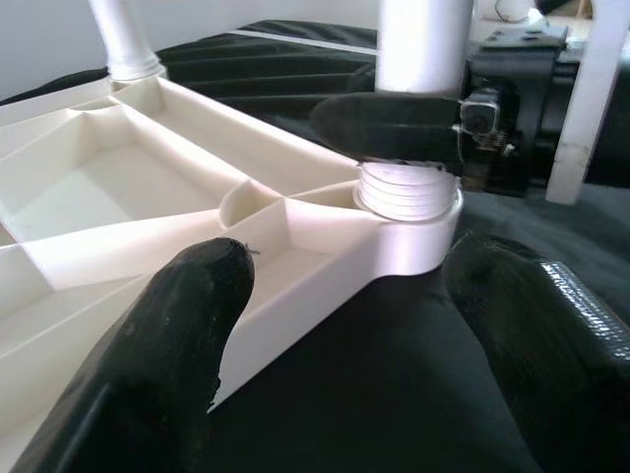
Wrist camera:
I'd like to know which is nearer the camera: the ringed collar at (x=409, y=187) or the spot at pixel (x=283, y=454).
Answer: The spot at pixel (x=283, y=454)
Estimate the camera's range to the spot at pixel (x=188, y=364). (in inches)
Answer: About 2.5 in
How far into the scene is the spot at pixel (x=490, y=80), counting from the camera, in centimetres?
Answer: About 13.7 cm
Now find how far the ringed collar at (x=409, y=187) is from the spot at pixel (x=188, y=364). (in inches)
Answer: About 5.5 in
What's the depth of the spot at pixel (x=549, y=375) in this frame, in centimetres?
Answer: About 6.3 cm
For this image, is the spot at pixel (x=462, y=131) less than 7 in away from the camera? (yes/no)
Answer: Yes
